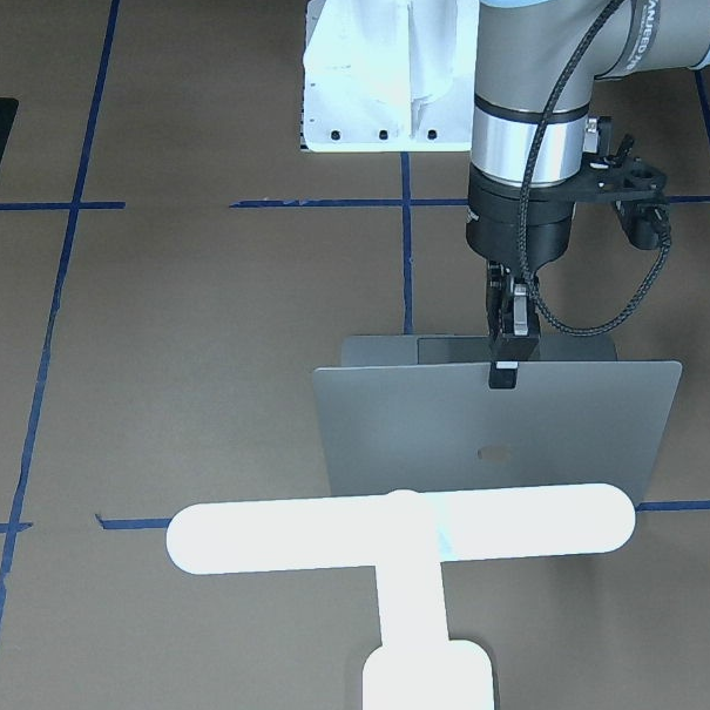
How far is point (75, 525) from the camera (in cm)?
81.6
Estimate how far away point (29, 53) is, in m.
1.070
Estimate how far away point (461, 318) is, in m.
0.931
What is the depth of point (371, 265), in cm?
95.9
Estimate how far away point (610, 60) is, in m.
0.496
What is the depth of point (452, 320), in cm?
92.9
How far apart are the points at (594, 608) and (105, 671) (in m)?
0.470
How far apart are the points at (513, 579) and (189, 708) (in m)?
0.328
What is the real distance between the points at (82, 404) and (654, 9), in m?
0.689
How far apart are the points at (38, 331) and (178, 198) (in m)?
0.227
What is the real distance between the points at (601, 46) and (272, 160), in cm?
63.4
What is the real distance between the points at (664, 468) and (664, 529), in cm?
6.7
